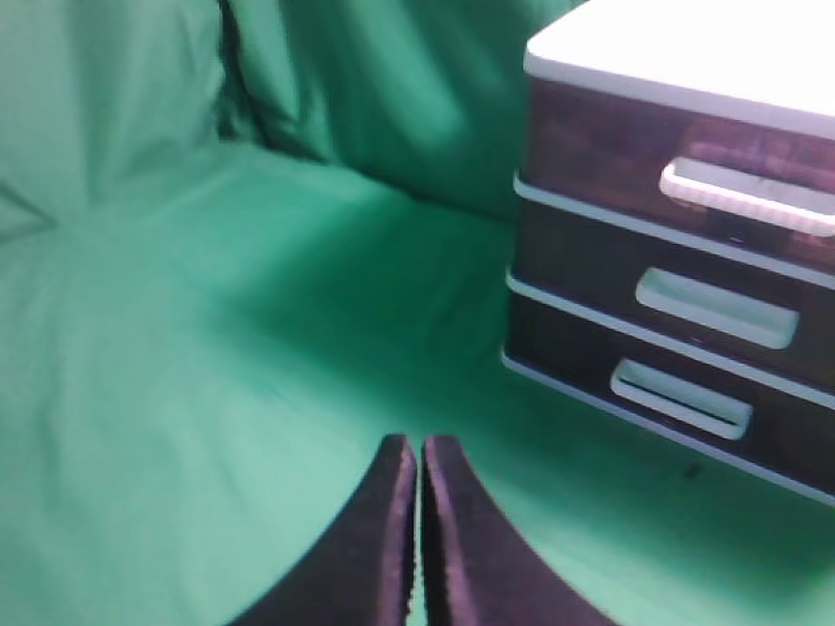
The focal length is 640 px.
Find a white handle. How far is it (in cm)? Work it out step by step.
Position in the image: (801, 209)
Opposite edges: (745, 215), (754, 176)
Apparent size = √((754 - 745)² + (215 - 176)²) = 40 px
Physical size ≈ 2.5 cm
Depth = focal length × physical size / apparent size = 640 × 2.5 / 40 = 40.0 cm
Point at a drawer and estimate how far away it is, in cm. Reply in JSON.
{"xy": [744, 423], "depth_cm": 47.8}
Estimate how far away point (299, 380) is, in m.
0.616
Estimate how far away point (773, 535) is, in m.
0.469
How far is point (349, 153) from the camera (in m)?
0.940
